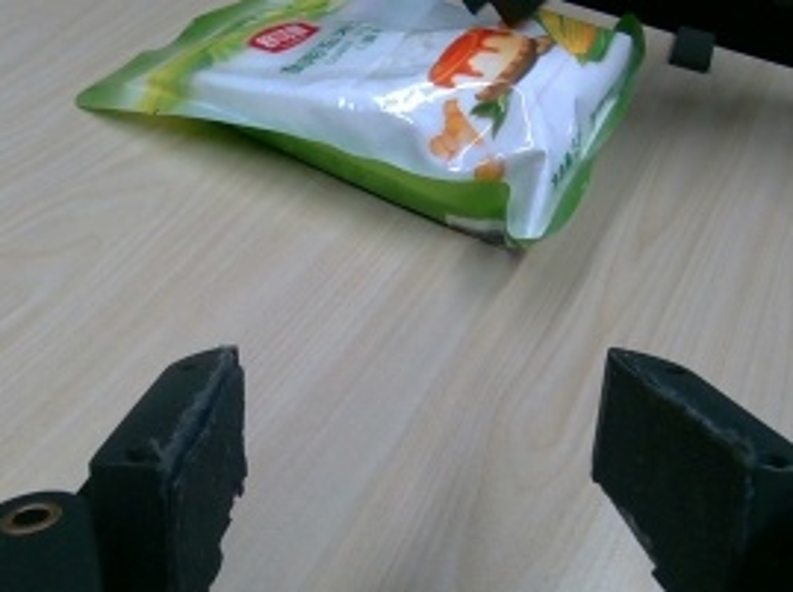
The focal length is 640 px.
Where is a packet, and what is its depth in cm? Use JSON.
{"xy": [455, 110], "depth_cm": 22.0}
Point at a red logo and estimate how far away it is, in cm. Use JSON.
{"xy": [275, 36], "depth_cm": 26.9}
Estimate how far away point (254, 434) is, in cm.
17.8
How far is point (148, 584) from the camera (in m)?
0.071
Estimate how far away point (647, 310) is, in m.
0.218
